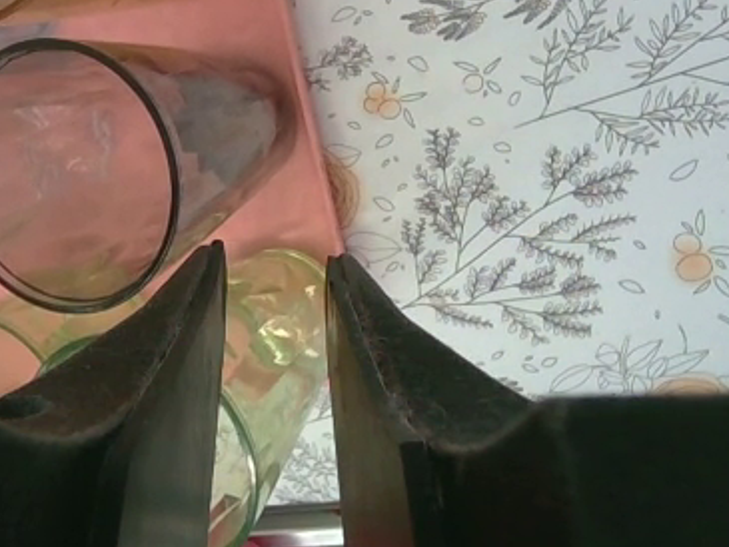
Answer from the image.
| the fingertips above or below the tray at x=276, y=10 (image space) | below |
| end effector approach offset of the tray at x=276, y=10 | 192 millimeters |
